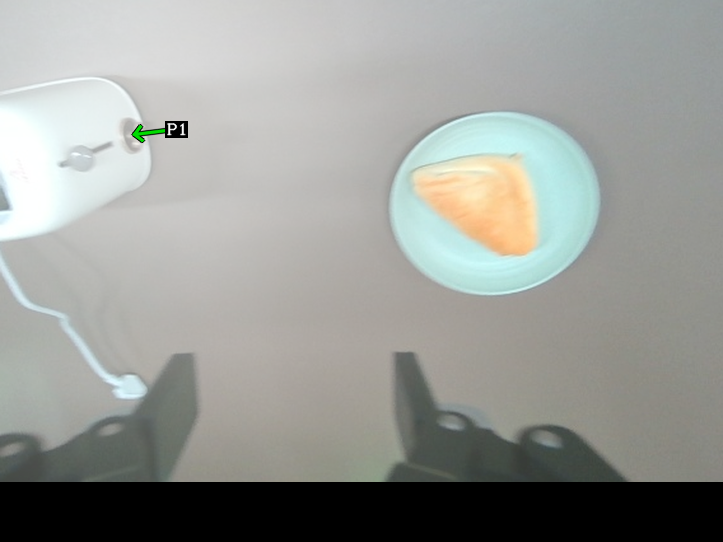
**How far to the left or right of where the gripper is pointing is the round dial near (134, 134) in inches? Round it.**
Left by 8 inches

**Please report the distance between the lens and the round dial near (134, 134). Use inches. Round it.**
About 21 inches

